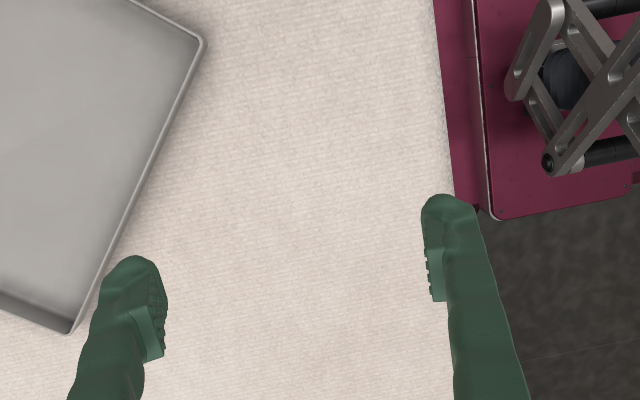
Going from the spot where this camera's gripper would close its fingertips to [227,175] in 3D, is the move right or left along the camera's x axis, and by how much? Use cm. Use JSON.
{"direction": "left", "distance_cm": 8.5}

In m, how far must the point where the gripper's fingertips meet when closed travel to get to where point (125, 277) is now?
0.058

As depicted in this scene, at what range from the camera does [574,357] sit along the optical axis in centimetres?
144.5

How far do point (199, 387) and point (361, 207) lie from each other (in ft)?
0.945

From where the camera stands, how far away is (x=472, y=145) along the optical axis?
3.388 ft

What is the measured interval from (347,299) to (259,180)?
169mm

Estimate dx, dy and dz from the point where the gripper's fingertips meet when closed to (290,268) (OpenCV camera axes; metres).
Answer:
(-0.022, 0.055, 0.333)

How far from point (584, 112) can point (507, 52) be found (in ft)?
0.954

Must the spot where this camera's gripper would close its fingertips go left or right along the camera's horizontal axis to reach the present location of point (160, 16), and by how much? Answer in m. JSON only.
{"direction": "left", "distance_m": 0.129}

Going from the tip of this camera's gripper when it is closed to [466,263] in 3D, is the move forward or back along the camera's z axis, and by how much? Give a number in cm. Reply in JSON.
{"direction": "back", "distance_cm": 5.0}

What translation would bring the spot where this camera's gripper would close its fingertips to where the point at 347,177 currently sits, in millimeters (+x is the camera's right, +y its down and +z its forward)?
(39, -44, 308)

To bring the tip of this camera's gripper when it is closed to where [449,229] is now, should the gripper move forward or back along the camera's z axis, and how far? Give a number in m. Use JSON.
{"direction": "back", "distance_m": 0.028}

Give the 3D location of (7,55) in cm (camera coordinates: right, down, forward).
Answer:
(-29.2, -13.5, 42.6)

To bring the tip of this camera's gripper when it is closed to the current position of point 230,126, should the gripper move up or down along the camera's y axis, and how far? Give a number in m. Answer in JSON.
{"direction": "up", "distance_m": 0.094}

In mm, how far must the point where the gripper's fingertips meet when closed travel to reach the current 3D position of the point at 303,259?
334

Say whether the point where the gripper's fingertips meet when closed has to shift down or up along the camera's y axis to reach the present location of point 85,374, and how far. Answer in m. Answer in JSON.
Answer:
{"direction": "down", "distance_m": 0.021}

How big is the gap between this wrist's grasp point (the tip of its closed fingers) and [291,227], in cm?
32.0

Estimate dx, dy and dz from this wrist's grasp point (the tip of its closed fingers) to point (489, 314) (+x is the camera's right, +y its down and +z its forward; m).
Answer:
(0.047, 0.004, -0.074)

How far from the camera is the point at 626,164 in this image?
99.5 centimetres

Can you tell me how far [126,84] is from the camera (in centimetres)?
43.9
